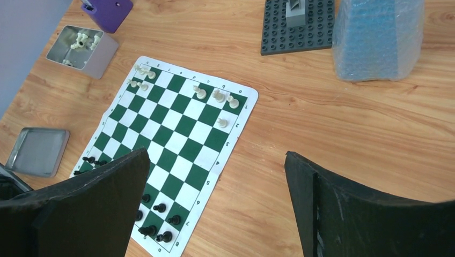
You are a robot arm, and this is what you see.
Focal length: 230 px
Sideways move to line up with the black pawn @ (160, 207), please. I need it in mm. Roughly is fine.
For the black pawn @ (160, 207): 108mm to the left.
How far does the hand have to reach forward to get level with the board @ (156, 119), in mm? Roughly is fine.
Roughly 237mm ahead of the tips.
Along the viewing direction, how far away is the black pawn @ (160, 207), in mm? Roughly is fine.
That's 401mm.
Left or right of the gripper: the board?
It's left for the board.
